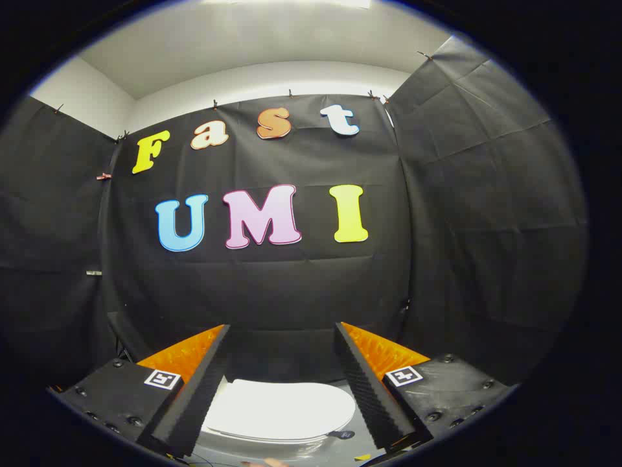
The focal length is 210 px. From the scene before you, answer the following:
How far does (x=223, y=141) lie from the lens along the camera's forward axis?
105.5 cm

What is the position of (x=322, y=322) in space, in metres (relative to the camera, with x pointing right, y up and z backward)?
(0.066, -0.472, -0.916)

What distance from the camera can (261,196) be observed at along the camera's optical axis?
3.284ft

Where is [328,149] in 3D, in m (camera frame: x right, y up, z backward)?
(0.103, 0.517, -1.062)

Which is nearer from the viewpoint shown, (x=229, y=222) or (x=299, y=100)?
(x=229, y=222)

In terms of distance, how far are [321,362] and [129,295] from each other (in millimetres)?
1200

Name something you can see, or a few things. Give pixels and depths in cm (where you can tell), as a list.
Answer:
- booth wall [265, 285]: 92.6 cm
- white toilet lid [278, 410]

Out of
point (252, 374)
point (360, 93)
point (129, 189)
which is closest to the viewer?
point (252, 374)

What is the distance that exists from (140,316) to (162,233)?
616mm

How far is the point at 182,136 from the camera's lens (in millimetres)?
1051

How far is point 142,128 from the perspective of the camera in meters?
1.088

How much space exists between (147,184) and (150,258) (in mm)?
530

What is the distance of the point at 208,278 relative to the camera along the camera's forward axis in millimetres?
920

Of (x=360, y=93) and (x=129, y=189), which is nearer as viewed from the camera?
(x=129, y=189)

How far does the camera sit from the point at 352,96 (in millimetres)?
1151

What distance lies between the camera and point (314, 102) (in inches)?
44.41

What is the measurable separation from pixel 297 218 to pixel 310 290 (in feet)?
1.260

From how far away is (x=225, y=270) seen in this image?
3.051 ft
